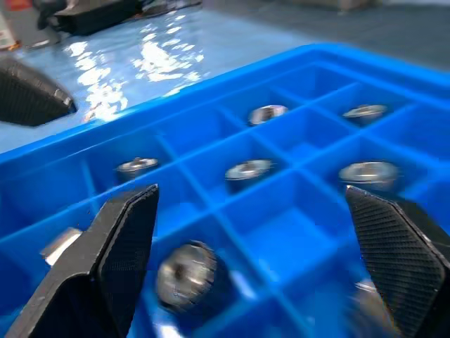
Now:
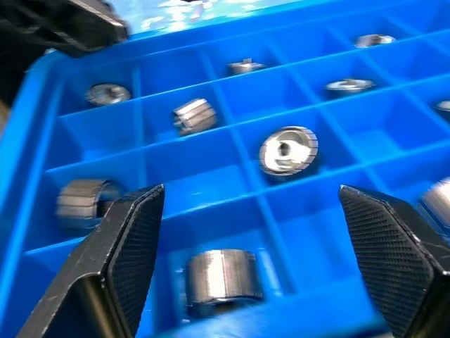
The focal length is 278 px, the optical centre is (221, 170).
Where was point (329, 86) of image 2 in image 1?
[228, 174]
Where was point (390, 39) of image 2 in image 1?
[282, 109]
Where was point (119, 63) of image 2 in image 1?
out of view
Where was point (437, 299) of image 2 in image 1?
on the gripper
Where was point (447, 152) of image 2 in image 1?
hidden
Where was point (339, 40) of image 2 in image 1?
[232, 119]
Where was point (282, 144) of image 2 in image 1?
[179, 269]
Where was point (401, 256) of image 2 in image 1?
on the gripper
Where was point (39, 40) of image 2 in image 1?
out of view
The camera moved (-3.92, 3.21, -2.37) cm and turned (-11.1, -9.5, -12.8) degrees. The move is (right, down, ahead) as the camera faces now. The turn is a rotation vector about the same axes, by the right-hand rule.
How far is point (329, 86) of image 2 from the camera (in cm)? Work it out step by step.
Same point in image 1: (228, 174)
Lens distortion: small
With the camera's turn undone = (228, 174) rotated by (11.1, 9.5, 12.8) degrees = (280, 126)
Parallax in x = 280 − 329 = -49 px
Pixels from centre = 280 − 221 = 59 px
Depth = (focal length × move right − pixels from centre × move ahead) ÷ parallax = (278 × (-3.92) − 59 × (-2.37)) ÷ (-49) = (-1089.76 − (-139.83)) ÷ (-49) = -949.93 ÷ (-49) = 19.4 cm
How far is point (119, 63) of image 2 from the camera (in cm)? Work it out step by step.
Same point in image 1: out of view, so can't triangulate
Depth by eye ≈ 19.9 cm
